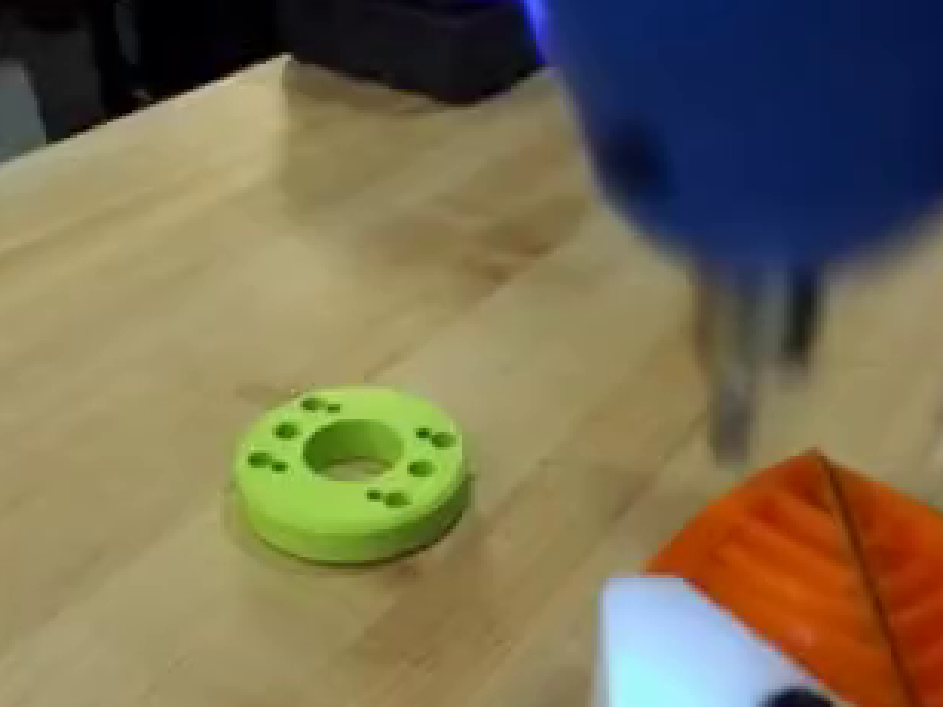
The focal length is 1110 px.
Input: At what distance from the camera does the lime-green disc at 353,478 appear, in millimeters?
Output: 444 millimeters
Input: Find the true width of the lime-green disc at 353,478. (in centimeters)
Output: 8.7 centimeters
